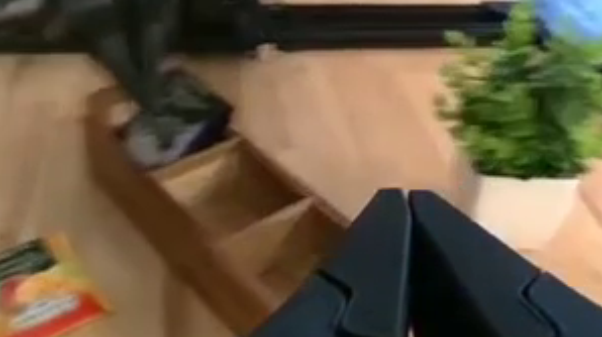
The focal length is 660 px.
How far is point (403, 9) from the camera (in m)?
0.758
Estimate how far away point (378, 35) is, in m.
0.698
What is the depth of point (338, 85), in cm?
62.4
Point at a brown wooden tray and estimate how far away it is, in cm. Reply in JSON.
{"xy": [267, 225], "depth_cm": 37.8}
